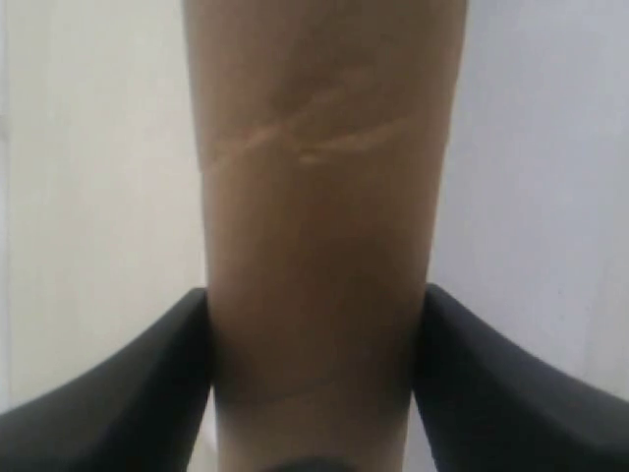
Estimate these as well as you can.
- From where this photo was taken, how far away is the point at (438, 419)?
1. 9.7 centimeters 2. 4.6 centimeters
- 1.
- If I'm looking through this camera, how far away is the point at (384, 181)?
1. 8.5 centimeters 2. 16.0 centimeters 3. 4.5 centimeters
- 1.
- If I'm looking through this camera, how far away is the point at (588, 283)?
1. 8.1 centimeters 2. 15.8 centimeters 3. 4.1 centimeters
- 2.
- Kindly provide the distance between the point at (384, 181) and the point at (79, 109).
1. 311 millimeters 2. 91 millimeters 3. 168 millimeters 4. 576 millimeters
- 1.
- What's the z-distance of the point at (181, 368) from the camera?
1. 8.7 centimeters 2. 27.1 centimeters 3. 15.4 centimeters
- 1.
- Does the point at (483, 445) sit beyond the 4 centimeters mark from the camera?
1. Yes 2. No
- 1.
